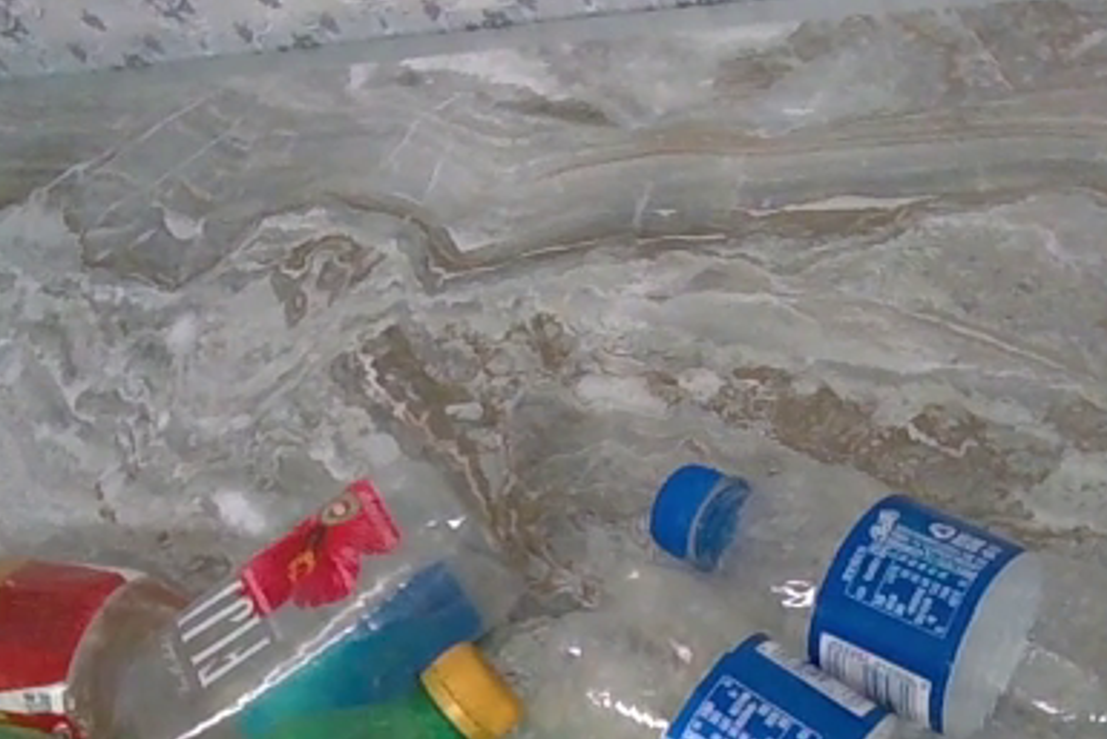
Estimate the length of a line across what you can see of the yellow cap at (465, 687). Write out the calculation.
True size ~ 2.8 cm
Endpoints: (441, 659), (505, 733)
Size in pixels = sqrt((505 - 441)**2 + (733 - 659)**2) = 98 px
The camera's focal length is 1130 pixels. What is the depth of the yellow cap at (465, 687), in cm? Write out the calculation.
Distance = focal length * true size / size in pixels = 1130 * 2.8 / 98 = 32.3 cm
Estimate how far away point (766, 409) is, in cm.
39.5
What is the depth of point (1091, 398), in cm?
36.5
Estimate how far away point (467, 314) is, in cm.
45.4
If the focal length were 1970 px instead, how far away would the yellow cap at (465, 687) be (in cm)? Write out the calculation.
Distance = focal length * true size / size in pixels = 1970 * 2.8 / 98 = 56.3 cm
